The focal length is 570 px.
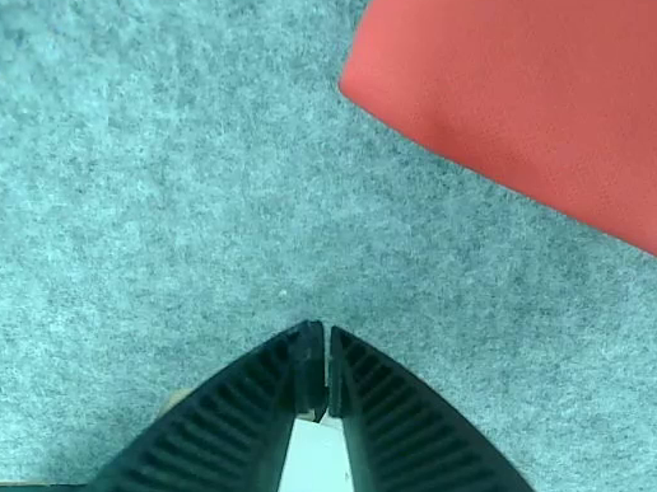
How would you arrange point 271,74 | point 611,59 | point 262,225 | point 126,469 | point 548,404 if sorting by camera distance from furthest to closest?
1. point 548,404
2. point 262,225
3. point 271,74
4. point 611,59
5. point 126,469

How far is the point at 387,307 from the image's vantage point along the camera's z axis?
22.2 cm

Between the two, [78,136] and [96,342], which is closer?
[78,136]

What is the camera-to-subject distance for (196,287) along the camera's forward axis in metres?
0.225

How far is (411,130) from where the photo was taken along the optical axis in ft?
0.537

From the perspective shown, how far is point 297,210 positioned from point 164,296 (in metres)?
0.064

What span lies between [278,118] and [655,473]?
22.5 centimetres

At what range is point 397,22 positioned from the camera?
0.151 metres

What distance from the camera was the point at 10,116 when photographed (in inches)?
7.95

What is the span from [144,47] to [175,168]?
0.132 feet

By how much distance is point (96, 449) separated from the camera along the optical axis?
26.2cm

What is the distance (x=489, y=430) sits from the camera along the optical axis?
245mm

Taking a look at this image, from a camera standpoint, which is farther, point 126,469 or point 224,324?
point 224,324

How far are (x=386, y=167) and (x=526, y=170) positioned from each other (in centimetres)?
5.2

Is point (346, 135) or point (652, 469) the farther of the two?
point (652, 469)

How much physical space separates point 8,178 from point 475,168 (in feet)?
0.533

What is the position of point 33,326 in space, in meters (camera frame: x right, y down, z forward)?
(-0.117, 0.032, 0.238)

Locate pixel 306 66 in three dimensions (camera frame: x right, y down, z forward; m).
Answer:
(-0.007, -0.058, 0.187)

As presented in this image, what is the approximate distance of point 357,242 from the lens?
21.2cm

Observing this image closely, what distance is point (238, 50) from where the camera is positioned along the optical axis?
18.7cm

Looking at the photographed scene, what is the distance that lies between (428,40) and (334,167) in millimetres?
61

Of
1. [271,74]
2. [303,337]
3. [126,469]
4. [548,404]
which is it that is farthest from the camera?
[548,404]

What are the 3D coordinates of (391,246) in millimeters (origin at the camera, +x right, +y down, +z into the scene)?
(23, 0, 211)
